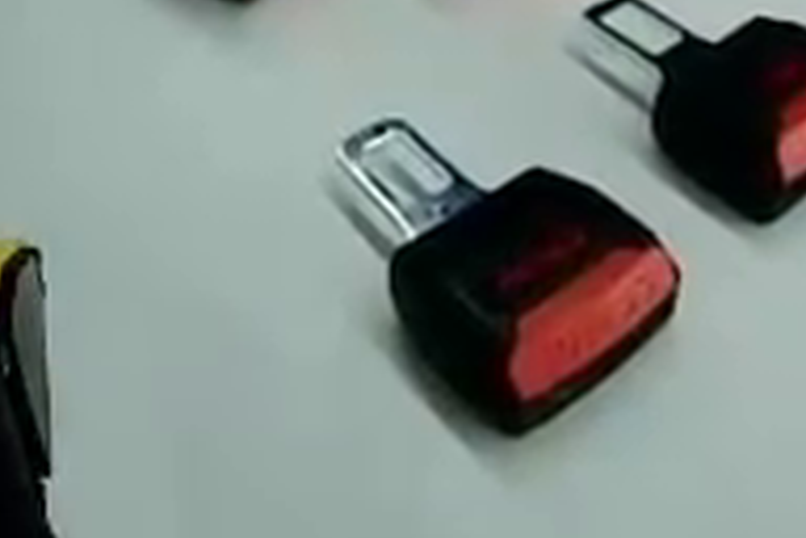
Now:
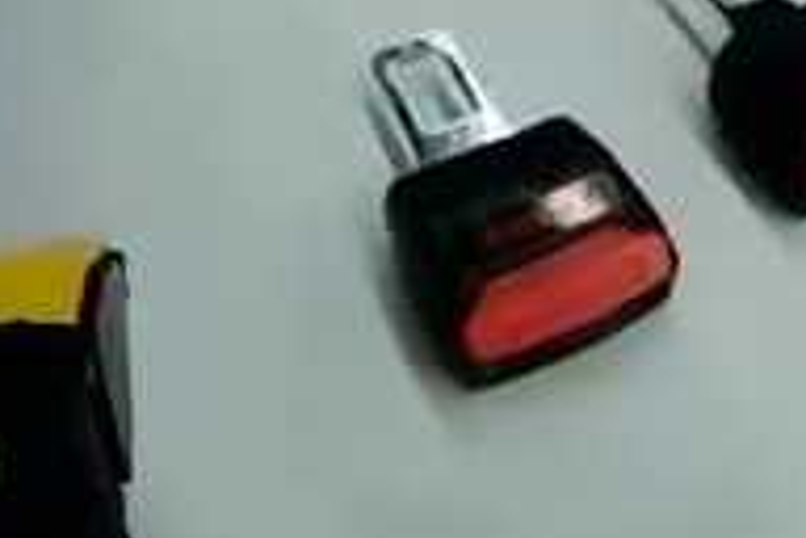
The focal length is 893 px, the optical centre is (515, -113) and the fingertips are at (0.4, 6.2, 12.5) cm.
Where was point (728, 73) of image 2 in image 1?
[668, 112]
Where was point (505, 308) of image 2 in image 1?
[541, 342]
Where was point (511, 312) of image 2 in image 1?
[547, 345]
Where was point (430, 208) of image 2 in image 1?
[438, 268]
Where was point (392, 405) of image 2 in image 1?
[441, 465]
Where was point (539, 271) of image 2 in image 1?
[562, 303]
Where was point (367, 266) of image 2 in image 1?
[379, 342]
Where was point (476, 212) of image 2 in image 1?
[486, 263]
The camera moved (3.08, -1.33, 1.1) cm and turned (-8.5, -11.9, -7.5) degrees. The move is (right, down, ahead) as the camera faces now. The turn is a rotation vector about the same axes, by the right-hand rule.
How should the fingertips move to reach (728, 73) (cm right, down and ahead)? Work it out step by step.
Match in image 1: (668, 112)
Lens distortion: small
With the camera's turn undone = (668, 112) rotated by (8.5, 11.9, 7.5) degrees = (838, 14)
Shift in x = 838 - 728 = 110 px
Pixels from centre = 838 - 515 = 323 px
Depth = (focal length * move right - pixels from centre * move ahead) / shift = (893 * 3.08 - 323 * 1.1) / 110 = (2750.44 - 355.3) / 110 = 2395.14 / 110 = 21.8 cm
Right of the camera ~ 5.4 cm
Down from the camera ~ 4.7 cm
From the fingertips = (right, down, depth) - fingertips = (5.4, 4.7, 21.8) - (0.4, 6.2, 12.5) = (5.0, -1.5, 9.3) cm
Between the fingers? no
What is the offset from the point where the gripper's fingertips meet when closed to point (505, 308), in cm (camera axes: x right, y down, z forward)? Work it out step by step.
Match in image 1: (541, 342)
Lens distortion: significant, but it mostly cancels in the depth
With the camera's turn undone = (541, 342) rotated by (8.5, 11.9, 7.5) degrees = (673, 205)
Shift in x = 673 - 505 = 168 px
Pixels from centre = 673 - 515 = 158 px
Depth = (focal length * move right - pixels from centre * move ahead) / shift = (893 * 3.08 - 158 * 1.1) / 168 = (2750.44 - 173.8) / 168 = 2576.64 / 168 = 15.3 cm
Right of the camera ~ -0.2 cm
Down from the camera ~ 7.8 cm
From the fingertips = (right, down, depth) - fingertips = (-0.2, 7.8, 15.3) - (0.4, 6.2, 12.5) = (-0.6, 1.6, 2.8) cm
Between the fingers? no
